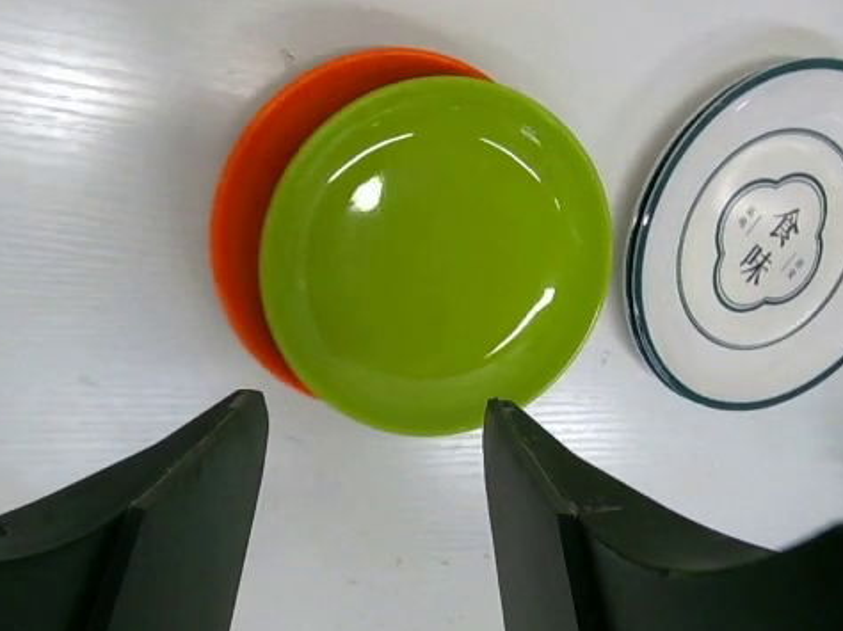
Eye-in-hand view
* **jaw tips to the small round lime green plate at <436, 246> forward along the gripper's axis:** 137 mm
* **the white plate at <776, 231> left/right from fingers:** right 202 mm
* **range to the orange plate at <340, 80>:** 261 mm
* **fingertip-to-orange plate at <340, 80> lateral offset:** left 17 mm
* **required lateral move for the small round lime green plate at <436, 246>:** right
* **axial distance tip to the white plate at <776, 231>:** 191 mm
